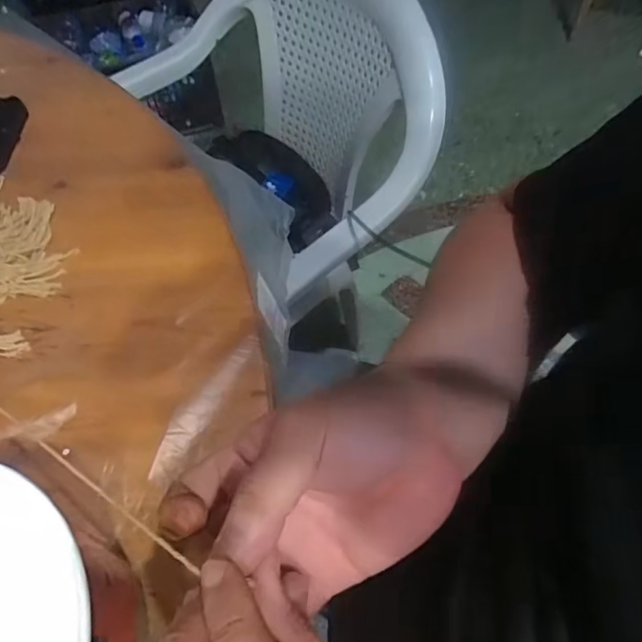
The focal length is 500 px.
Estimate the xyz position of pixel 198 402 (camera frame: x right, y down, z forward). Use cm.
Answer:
(-9.2, 6.2, 37.4)

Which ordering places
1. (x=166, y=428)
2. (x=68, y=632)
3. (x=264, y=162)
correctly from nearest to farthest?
(x=68, y=632) → (x=166, y=428) → (x=264, y=162)

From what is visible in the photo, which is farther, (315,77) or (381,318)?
(381,318)

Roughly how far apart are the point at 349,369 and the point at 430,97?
35.6 cm

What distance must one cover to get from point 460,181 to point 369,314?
56.0 cm

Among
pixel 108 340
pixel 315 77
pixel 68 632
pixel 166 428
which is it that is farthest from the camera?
pixel 315 77

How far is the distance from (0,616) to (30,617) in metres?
0.013

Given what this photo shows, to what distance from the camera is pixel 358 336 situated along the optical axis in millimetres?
1290

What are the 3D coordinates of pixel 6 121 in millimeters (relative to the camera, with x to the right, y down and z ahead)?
(-323, -205, 499)

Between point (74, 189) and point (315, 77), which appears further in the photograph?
point (315, 77)

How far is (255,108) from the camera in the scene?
140.3cm

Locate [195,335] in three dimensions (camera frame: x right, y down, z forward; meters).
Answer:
(-0.103, 0.012, 0.408)

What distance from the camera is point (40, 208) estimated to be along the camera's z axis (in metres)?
0.468

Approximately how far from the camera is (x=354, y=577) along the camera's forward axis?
9.71 inches

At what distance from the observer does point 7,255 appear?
0.426 meters

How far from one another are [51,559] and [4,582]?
0.80 inches

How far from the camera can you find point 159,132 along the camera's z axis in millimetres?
509

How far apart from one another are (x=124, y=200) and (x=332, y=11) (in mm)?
485

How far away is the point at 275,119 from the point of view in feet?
2.995

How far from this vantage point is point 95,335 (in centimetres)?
40.8

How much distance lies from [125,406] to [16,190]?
26.8cm

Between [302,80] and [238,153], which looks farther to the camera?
[238,153]

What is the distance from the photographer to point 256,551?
19.1cm
